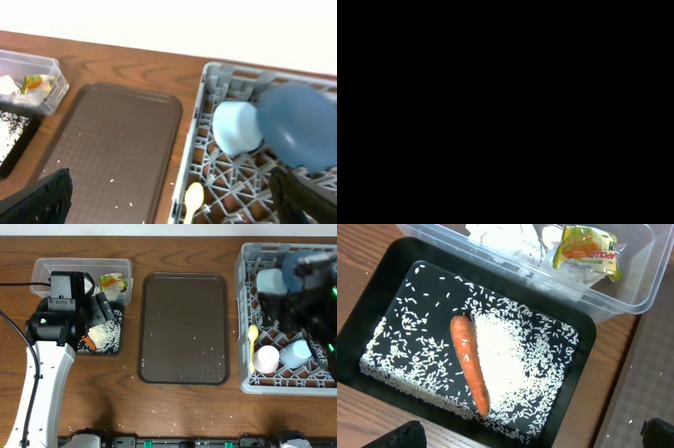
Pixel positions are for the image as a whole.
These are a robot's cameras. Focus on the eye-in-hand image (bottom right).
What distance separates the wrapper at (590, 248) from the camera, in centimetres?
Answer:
roughly 29.8 cm
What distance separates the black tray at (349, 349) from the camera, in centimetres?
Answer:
roughly 28.1 cm
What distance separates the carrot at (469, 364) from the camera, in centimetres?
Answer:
roughly 28.4 cm
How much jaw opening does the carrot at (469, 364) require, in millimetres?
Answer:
roughly 23 mm
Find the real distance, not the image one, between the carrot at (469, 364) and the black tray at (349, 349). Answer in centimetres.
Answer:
roughly 14.6 cm
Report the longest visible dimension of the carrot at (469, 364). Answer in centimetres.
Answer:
roughly 13.1 cm
